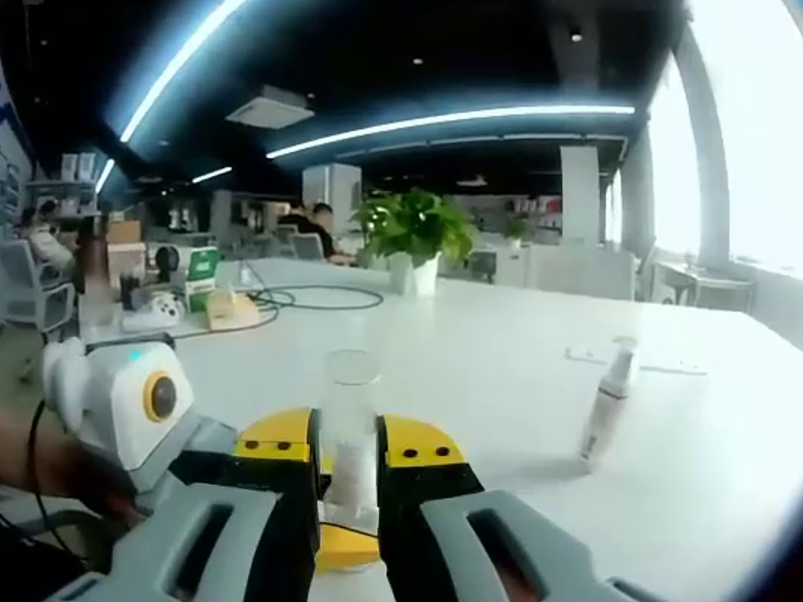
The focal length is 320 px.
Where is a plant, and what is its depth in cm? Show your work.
Position in the image: (417, 224)
Opposite edges: (410, 192), (419, 265)
Size in pixels = √((419 − 410)² + (265 − 192)²) = 74 px
True size ≈ 20.9 cm
Depth = focal length × true size ÷ size in pixels = 320 × 20.9 ÷ 74 = 90.4 cm
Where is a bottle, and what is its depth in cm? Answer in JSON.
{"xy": [614, 386], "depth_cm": 17.9}
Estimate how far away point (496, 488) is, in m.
0.19
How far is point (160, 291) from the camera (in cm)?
74.1
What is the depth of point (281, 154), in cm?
536.5
